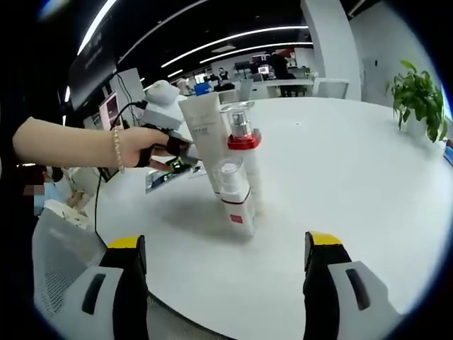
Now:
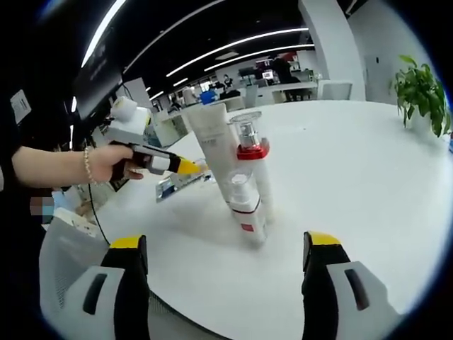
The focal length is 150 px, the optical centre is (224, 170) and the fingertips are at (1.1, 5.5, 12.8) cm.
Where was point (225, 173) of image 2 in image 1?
[215, 162]
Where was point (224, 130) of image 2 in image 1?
[215, 119]
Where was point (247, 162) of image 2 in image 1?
[238, 152]
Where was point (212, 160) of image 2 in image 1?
[203, 149]
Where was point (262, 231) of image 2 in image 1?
[251, 224]
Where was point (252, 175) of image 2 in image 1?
[242, 164]
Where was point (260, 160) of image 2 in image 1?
[251, 150]
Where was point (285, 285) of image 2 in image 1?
[279, 282]
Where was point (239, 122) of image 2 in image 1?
[231, 111]
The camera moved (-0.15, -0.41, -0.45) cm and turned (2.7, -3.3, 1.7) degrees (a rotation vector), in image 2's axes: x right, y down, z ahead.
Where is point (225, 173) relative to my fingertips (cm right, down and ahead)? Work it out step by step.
Match in image 1: (215, 162)
Lens distortion: small
Corrected for the turn = (215, 162) rotated by (-2.7, 3.3, -1.7) degrees = (224, 169)
Disparity in y = 169 − 173 = -4 px, too small to triangulate
Depth by eye ≈ 21.7 cm
Right of the camera ≈ 0.1 cm
Down from the camera ≈ 0.6 cm
From the fingertips = (right, down, depth) − fingertips = (0.1, 0.6, 21.7) − (1.1, 5.5, 12.8) = (-1.0, -4.9, 8.9) cm
Between the fingers? no
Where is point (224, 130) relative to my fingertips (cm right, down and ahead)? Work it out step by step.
Match in image 1: (215, 119)
Lens distortion: small
Corrected for the turn = (215, 119) rotated by (-2.7, 3.3, -1.7) degrees = (222, 127)
Disparity in y = 127 − 130 = -3 px, too small to triangulate
Depth by eye ≈ 18.4 cm
Right of the camera = (x − centre x) × depth ÷ focal length = (224 − 224) × 18.4 ÷ 150 = 0.0 cm
Down from the camera = (y − centre y) × depth ÷ focal length = (130 − 170) × 18.4 ÷ 150 = -4.9 cm
From the fingertips = (right, down, depth) − fingertips = (0.0, -4.9, 18.4) − (1.1, 5.5, 12.8) = (-1.1, -10.4, 5.6) cm
Between the fingers? no
